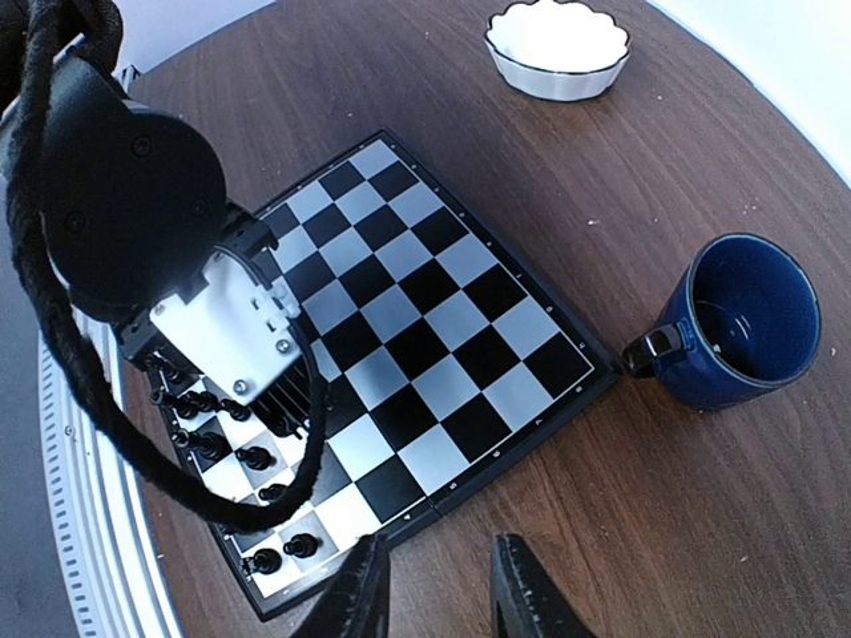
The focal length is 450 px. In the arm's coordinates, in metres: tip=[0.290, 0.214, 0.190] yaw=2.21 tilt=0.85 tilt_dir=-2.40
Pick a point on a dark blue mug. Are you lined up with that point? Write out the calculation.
Dark blue mug: pixel (737, 331)
Going straight down, the gripper lands at: (476, 528)
Offset right in the picture ~ 0.189 m
Offset up in the picture ~ 0.108 m
Picture right, in the arm's axes = (cos(yaw), sin(yaw)) = (cos(2.21), sin(2.21)) = (-0.597, 0.803)
Picture up, in the arm's axes = (-sin(yaw), cos(yaw)) = (-0.803, -0.597)
Move = offset right * picture right + offset up * picture up = 0.189 * (-0.597, 0.803) + 0.108 * (-0.803, -0.597) = (-0.200, 0.087) m
New position = tip + move = (0.290, 0.214) + (-0.200, 0.087) = (0.090, 0.301) m
Length of the move = sqrt((-0.200)**2 + 0.087**2) = 0.218 m
Lined up (within 0.02 m)? 0.218 >= 0.02, so no
